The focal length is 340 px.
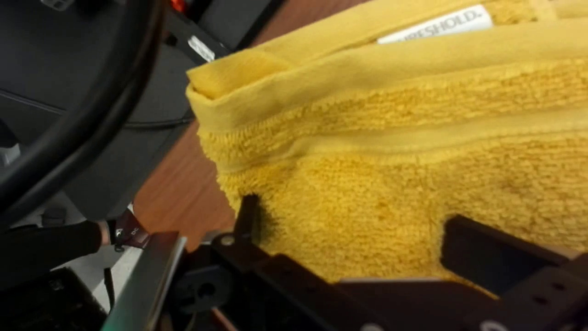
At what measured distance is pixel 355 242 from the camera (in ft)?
0.506

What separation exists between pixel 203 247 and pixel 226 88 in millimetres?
70

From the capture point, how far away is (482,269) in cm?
13.0

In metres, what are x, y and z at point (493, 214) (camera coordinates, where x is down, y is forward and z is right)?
(0.021, 0.145, 0.085)

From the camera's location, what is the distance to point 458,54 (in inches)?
5.33

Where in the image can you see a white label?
[436, 25]

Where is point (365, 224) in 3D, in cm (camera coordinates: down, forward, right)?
(2.6, 15.3, 3.2)

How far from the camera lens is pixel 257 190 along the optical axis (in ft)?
0.509

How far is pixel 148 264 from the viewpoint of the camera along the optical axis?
0.100m

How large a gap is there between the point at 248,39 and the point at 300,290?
0.186 metres

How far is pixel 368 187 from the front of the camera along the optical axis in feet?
0.498

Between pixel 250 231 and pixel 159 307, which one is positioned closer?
pixel 159 307

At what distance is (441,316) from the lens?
0.083 meters

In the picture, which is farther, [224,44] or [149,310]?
[224,44]

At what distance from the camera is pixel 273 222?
15.8 centimetres

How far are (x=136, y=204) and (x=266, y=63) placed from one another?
0.111m
